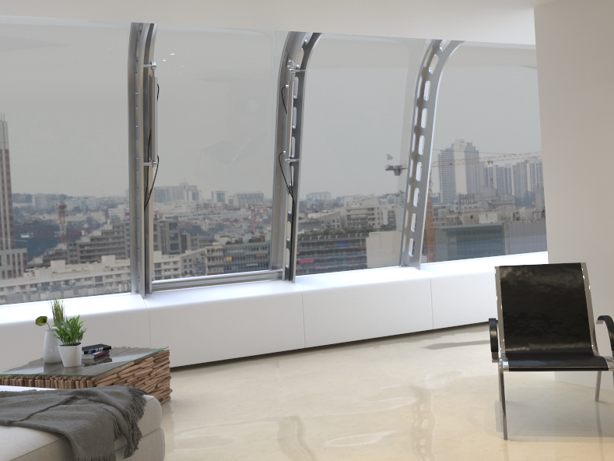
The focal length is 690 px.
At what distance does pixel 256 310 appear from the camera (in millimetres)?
6824

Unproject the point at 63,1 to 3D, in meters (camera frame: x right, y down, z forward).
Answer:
(-1.61, -1.51, 4.56)

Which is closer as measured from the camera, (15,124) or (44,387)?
(44,387)

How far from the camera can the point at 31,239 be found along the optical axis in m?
6.35

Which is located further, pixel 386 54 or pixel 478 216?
pixel 478 216

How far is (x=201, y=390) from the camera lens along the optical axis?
5.77m

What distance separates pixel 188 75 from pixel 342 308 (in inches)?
110

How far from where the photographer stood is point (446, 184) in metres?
8.00

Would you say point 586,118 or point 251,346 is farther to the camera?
point 251,346

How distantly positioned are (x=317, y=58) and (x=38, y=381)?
13.0ft

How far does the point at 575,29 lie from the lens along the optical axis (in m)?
5.03

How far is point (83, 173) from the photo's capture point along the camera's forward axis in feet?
20.9

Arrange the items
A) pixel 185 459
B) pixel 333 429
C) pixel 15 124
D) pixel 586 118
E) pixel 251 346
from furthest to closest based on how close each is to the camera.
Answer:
pixel 251 346 → pixel 15 124 → pixel 586 118 → pixel 333 429 → pixel 185 459

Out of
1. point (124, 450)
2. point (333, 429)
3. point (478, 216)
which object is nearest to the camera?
point (124, 450)

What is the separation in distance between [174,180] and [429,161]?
8.93 ft

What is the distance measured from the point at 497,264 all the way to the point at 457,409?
369cm

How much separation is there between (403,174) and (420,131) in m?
0.52

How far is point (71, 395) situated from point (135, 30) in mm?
3396

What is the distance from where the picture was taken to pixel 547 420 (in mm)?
4404

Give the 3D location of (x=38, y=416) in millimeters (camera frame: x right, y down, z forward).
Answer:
(-1353, 936, 3522)

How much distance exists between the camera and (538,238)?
8.80 meters

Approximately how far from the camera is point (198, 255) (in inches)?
277

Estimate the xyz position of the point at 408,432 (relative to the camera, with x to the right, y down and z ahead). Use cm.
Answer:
(64, 127, 435)
